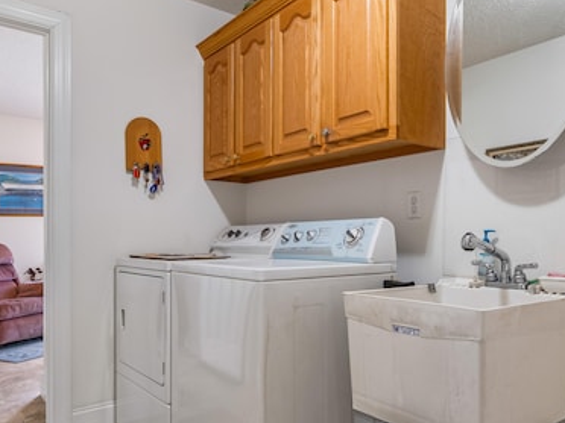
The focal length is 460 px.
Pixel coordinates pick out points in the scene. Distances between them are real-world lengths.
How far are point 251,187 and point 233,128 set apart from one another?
0.56 m

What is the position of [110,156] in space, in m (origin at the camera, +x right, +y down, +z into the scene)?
(-0.90, -0.28, 2.49)

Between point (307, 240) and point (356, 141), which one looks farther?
point (307, 240)

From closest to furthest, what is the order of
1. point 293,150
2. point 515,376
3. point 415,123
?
point 515,376
point 415,123
point 293,150

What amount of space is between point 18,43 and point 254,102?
2.21 m

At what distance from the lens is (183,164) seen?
2743 mm

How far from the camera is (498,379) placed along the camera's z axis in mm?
1037

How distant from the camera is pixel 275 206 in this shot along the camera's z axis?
9.01 feet

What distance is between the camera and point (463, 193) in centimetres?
175

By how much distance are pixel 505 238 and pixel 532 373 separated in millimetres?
573

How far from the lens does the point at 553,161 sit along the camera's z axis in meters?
1.48

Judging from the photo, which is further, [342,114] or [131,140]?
[131,140]

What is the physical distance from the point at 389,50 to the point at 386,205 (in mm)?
677

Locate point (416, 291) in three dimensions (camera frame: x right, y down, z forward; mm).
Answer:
(470, 282, 1579)

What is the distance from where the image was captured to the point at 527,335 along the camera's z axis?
44.0 inches

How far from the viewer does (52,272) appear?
2298mm

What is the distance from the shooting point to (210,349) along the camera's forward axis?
1609mm

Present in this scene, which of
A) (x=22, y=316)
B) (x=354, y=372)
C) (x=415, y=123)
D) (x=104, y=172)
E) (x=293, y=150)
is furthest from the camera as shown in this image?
(x=22, y=316)

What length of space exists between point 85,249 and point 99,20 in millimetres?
1187

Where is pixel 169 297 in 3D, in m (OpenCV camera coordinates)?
(-0.46, 0.36, 1.91)

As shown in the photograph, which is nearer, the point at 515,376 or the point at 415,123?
the point at 515,376

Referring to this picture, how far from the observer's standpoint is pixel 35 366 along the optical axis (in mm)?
3545

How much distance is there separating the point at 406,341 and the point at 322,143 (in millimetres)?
997
